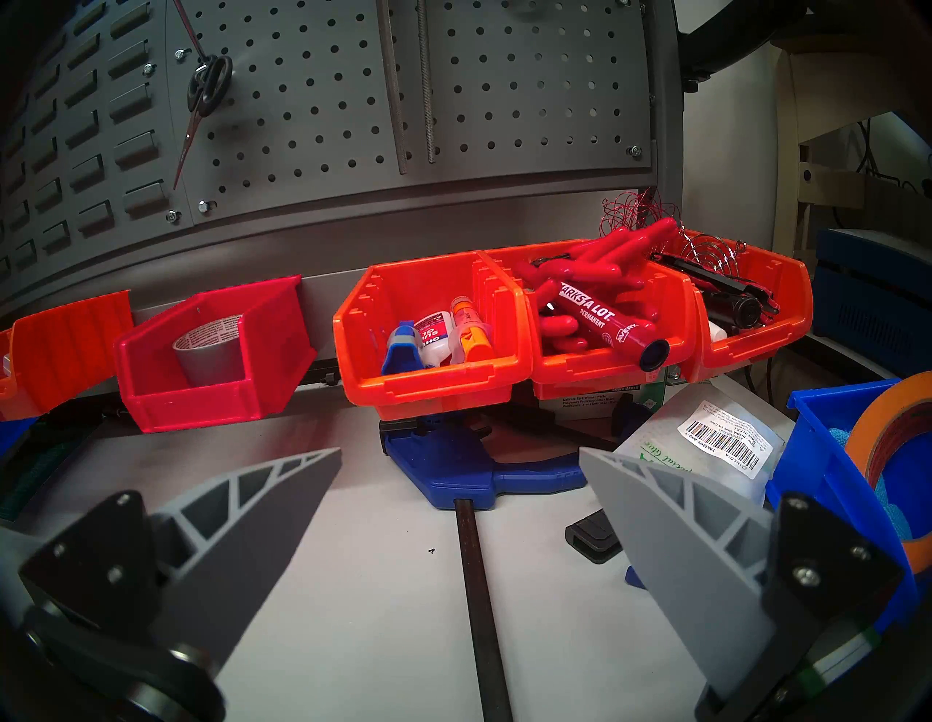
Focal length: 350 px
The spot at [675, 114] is 27.5cm above the table.
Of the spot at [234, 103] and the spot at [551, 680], the spot at [551, 680] is lower.
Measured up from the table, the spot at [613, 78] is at 30.9cm.
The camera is 20.7cm above the table.
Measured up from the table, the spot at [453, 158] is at 24.3cm.
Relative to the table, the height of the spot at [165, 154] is 29.7cm.
